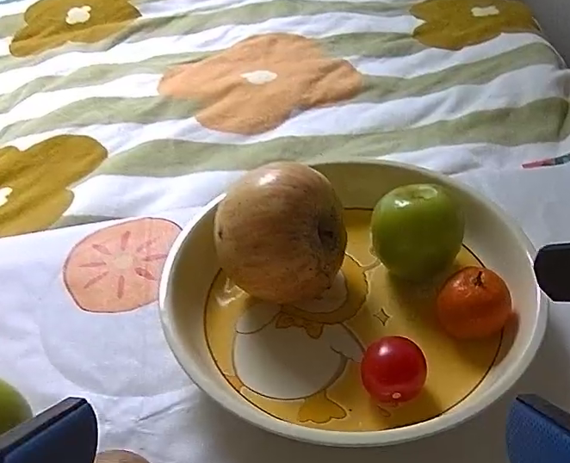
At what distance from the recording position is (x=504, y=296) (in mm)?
312

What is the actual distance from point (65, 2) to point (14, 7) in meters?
0.128

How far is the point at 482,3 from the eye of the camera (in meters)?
1.059

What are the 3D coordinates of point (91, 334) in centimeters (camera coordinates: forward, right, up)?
(35.2, -11.0, -5.8)

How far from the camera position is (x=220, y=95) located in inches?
35.02

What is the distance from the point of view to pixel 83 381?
327mm

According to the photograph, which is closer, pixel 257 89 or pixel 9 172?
pixel 9 172

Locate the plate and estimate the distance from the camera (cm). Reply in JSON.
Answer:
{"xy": [518, 253], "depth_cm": 33.7}

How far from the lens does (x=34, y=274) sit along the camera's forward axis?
0.393 meters

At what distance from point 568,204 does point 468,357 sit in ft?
0.526

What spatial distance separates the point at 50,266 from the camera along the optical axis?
39.7cm

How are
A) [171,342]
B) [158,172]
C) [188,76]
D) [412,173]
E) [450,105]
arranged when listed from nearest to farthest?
[171,342] → [412,173] → [158,172] → [450,105] → [188,76]

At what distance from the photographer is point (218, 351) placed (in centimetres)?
33.0

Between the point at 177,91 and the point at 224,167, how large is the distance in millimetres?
203

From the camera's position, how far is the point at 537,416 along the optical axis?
12.0cm

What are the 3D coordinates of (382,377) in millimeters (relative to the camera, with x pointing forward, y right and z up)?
(289, 45, -67)

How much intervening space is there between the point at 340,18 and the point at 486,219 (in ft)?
2.571

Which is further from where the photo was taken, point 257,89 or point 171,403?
point 257,89
